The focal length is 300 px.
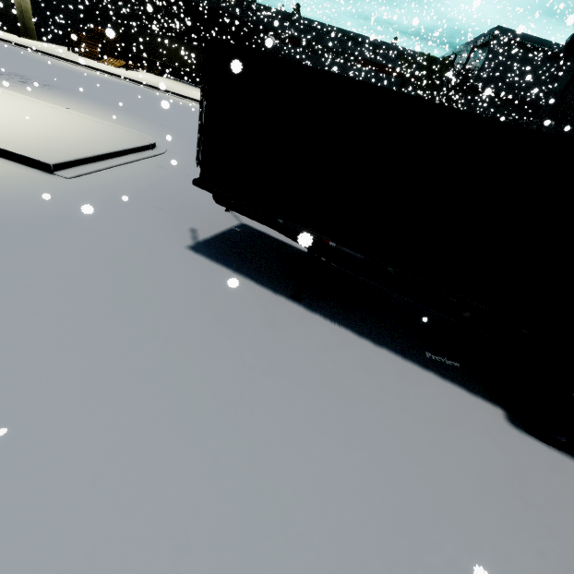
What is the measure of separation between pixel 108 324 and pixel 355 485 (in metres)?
3.80

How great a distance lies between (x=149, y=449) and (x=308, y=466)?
67.4 inches

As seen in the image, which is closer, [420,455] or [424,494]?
[424,494]

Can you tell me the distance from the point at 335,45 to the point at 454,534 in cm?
5551

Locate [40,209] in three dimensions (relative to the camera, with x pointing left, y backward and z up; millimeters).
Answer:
(5090, -6155, 1580)

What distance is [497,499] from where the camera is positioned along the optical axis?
3.50 meters

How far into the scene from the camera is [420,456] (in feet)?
12.2

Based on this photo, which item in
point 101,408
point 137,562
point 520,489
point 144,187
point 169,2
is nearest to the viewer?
point 137,562

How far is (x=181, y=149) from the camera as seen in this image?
12.4 m

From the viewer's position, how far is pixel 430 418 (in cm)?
424

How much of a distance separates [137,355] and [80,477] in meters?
1.45

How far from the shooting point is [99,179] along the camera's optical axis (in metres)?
8.06

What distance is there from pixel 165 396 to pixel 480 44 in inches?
2571

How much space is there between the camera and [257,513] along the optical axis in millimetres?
2831

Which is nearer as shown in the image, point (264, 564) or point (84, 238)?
point (264, 564)

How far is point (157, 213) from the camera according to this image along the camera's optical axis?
7.28 metres

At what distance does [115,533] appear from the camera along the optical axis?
97.8 inches

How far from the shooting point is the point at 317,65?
4495cm

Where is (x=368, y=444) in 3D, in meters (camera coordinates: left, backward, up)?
(-1.03, -3.68, -1.98)

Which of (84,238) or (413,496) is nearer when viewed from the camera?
(413,496)

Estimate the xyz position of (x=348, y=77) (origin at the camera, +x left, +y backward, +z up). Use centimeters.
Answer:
(-81, -386, 273)

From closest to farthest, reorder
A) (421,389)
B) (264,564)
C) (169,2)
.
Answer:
1. (264,564)
2. (421,389)
3. (169,2)

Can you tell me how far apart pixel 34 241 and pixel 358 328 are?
19.8 feet
